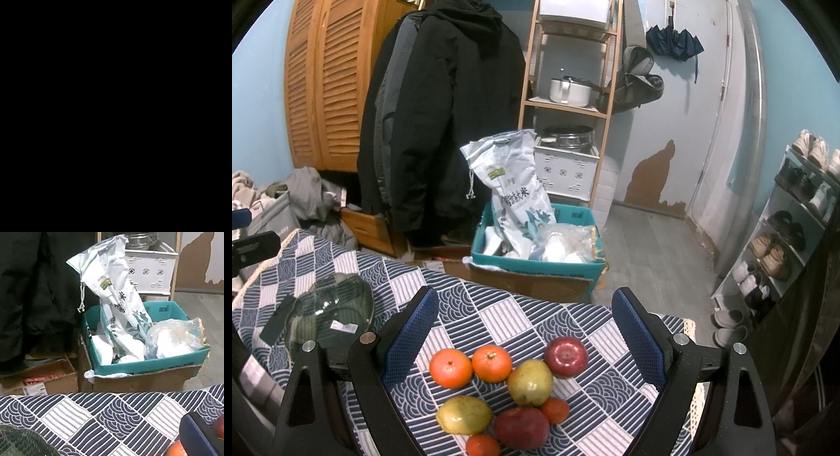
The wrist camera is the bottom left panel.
<question>please estimate depth for the patterned tablecloth at (105, 416)</question>
<answer>45.2 centimeters</answer>
<question>How far back from the lens is the spot at pixel (215, 367)?</question>
<answer>117.0 centimeters</answer>
<question>Which of the spot at pixel (37, 370) and the spot at pixel (34, 454) is the camera farther from?</question>
<answer>the spot at pixel (37, 370)</answer>
<question>Can you tell how far the spot at pixel (27, 247) is from the camera?</question>
<answer>51.2 centimeters</answer>
<question>Compare the depth of the spot at pixel (87, 447) and the spot at pixel (171, 329); which is closer to the camera?</question>
<answer>the spot at pixel (87, 447)</answer>
<question>Depth to the spot at pixel (73, 455), please.</question>
<answer>37.5 centimeters</answer>
